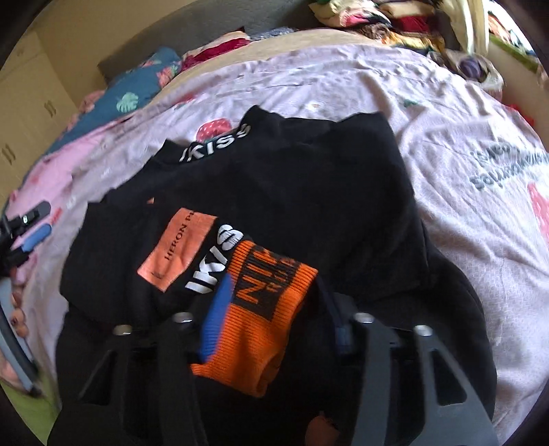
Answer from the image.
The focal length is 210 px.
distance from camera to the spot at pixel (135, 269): 144 millimetres
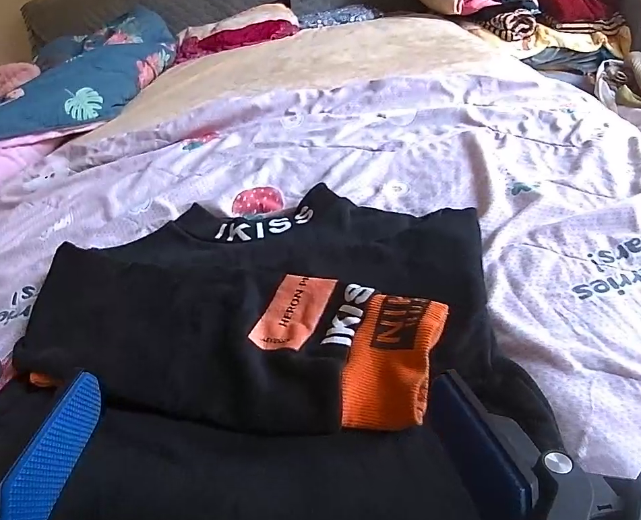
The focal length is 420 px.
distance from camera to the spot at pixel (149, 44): 1233 millimetres
